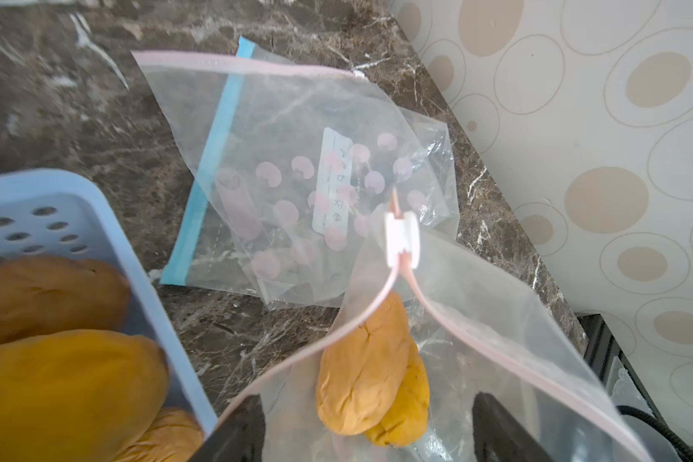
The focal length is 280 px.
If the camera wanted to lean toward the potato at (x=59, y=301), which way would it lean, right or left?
left
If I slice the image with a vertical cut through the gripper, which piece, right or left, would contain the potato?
left
